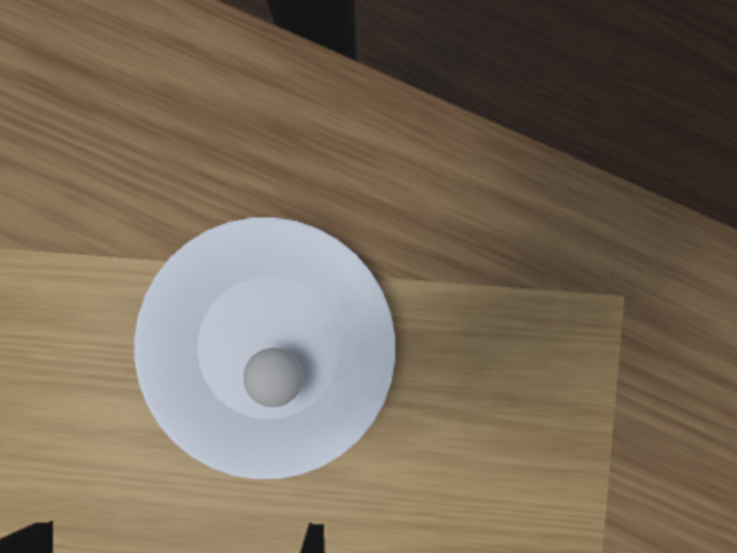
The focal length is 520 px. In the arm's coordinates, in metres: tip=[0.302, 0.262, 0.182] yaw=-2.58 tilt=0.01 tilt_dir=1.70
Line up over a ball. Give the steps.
Ball: at (273, 378)
Where the gripper would land: (289, 418)
Error right in the image ≈ -0.005 m
Error up in the image ≈ 0.031 m
Image right, in the arm's axes = (cos(yaw), sin(yaw)) = (cos(-2.58), sin(-2.58)) = (-0.846, -0.533)
Image up, in the arm's axes = (-sin(yaw), cos(yaw)) = (0.533, -0.846)
Move = error right × image right + error up × image up = -0.005 × (-0.846, -0.533) + 0.031 × (0.533, -0.846) = (0.021, -0.024) m
Target = tip + move = (0.302, 0.262) + (0.021, -0.024) = (0.323, 0.238) m
Distance to move = √(0.021² + (-0.024)²) = 0.032 m
Already lined up (within 0.02 m)? 0.032 ≥ 0.02, so no
